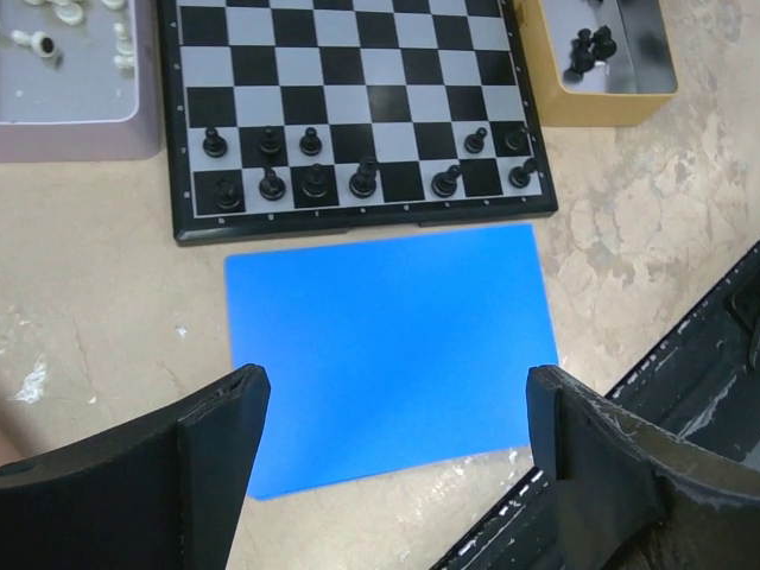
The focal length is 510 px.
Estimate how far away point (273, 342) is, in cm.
33.9
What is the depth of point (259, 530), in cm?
31.8
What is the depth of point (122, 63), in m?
0.345
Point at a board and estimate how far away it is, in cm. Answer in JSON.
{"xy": [396, 74], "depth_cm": 39.2}
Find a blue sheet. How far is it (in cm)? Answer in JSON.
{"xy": [392, 329], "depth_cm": 35.9}
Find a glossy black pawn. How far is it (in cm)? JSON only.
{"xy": [214, 145], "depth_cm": 33.9}
